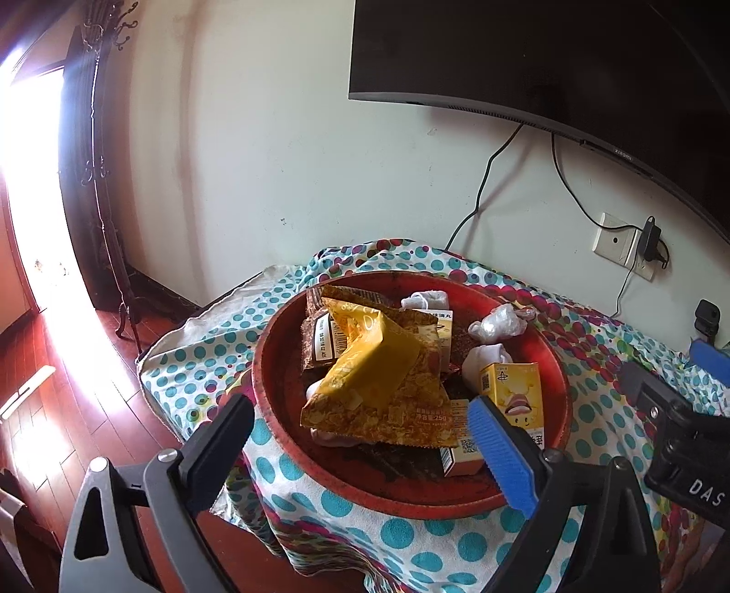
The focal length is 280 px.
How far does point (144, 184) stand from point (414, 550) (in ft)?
5.42

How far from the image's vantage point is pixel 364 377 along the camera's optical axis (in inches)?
7.25

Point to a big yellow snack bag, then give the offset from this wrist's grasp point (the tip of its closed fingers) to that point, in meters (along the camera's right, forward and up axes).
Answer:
(379, 388), offset (0.014, 0.061, -0.017)

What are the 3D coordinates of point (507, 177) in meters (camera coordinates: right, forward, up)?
(0.276, 0.426, 0.258)

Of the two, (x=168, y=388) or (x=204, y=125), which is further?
(x=204, y=125)

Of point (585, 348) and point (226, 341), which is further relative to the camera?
point (226, 341)

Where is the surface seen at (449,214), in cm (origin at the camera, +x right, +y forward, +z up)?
(18.0, 52.0, 20.2)

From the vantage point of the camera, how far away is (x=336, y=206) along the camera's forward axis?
63.0 centimetres

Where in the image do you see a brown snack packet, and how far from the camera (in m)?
(320, 338), 0.256 m

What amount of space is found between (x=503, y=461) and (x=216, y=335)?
56.4 cm

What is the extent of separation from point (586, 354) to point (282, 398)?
1.423ft

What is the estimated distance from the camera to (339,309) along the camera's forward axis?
22.3cm

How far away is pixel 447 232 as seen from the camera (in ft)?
1.77

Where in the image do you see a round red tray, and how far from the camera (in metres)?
(274,365), 0.263 metres

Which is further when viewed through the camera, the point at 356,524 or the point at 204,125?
the point at 204,125

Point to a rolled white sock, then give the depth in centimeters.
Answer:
(427, 301), 34.2 centimeters

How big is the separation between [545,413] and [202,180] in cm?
110.3

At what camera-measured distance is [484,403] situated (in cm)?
9.9

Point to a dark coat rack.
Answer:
(98, 183)

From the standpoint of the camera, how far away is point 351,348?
201mm

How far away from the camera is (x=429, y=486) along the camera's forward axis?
0.18 metres

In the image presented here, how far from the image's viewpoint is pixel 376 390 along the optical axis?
7.50 inches
